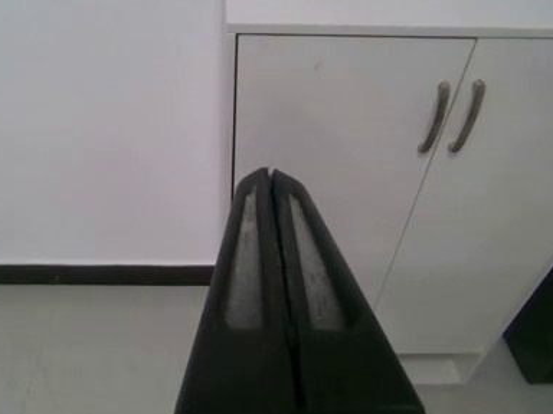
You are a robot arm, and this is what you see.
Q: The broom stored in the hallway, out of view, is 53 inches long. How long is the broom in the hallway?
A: The broom in the hallway is 53 inches long.
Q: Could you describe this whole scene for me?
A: A black two-fingered gripper with grey inset panels points into the room from the bottom of the view. Behind it is a white cabinet with two closed doors and metal handles, beside a plain white wall with a dark strip at its base. The floor is pale, and part of a dark object shows at the right edge.
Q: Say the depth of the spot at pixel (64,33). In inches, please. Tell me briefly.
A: Approximately 27.6 in.
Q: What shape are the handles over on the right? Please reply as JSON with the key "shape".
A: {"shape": "curved bar"}
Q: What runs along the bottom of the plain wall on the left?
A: A dark baseboard strip runs along the bottom of the wall, just above the floor.
